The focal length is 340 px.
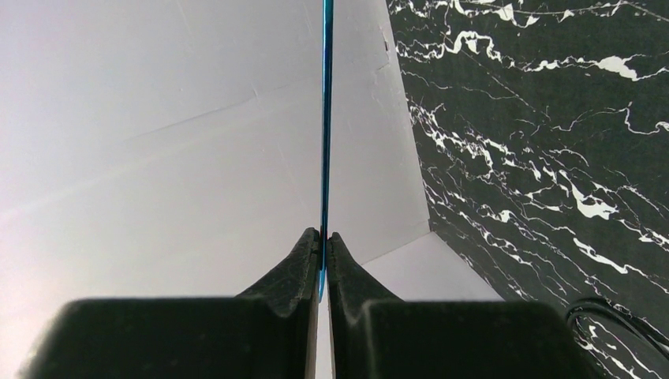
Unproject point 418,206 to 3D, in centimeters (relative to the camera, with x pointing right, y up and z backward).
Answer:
(18.9, -2.9, -71.5)

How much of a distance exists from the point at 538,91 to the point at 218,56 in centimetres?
41.8

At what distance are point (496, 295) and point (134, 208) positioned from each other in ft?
2.032

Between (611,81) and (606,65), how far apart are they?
0.012 metres

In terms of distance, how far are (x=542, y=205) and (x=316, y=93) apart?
365 millimetres

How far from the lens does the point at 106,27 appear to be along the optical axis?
1.488 feet

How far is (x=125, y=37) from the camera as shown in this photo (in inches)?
18.25

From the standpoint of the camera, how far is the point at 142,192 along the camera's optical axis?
1.847ft

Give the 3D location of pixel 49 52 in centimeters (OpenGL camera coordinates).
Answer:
(-37.4, 18.8, -45.2)

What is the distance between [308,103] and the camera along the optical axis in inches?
22.28

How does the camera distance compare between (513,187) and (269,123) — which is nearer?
(513,187)

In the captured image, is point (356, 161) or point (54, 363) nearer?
point (54, 363)

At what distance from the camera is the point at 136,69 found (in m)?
0.484

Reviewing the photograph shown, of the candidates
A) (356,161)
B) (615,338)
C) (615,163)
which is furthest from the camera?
(356,161)

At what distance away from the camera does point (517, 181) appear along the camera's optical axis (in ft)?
1.265

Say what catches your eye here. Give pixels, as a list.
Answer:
- shiny blue fork [324,118]

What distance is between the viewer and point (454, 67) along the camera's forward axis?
1.354ft

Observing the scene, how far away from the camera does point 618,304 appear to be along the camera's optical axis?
0.316 m
